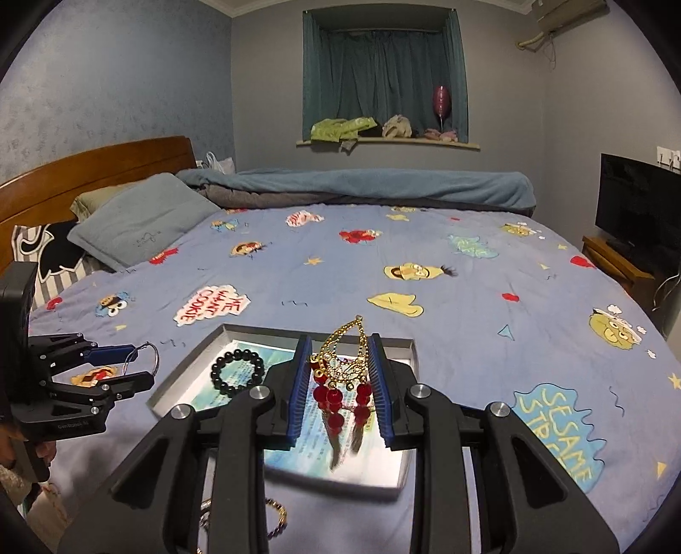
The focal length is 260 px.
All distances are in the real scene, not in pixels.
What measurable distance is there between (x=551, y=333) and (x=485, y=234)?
494mm

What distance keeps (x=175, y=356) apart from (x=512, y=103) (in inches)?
106.27

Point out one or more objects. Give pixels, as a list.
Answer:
- gold filigree earring (346, 356)

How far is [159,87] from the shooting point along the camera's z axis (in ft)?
3.634

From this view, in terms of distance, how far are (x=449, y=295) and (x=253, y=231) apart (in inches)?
27.61

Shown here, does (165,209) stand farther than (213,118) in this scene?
No

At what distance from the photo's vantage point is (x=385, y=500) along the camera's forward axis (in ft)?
0.533

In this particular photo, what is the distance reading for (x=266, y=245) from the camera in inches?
30.07

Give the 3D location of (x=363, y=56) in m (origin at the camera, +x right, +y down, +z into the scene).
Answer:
(0.290, -2.404, 2.045)

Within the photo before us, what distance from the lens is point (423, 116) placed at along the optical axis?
2272mm

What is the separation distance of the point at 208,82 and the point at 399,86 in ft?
6.187

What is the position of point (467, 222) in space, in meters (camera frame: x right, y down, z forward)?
(0.468, -0.204, 0.841)

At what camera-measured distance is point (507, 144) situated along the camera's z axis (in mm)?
1706

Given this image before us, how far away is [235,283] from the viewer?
56.8 centimetres

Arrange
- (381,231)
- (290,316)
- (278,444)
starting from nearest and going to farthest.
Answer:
(278,444) < (290,316) < (381,231)

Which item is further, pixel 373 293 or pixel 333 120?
pixel 333 120

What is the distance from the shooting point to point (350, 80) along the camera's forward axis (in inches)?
87.70

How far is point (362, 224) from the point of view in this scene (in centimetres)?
89.1
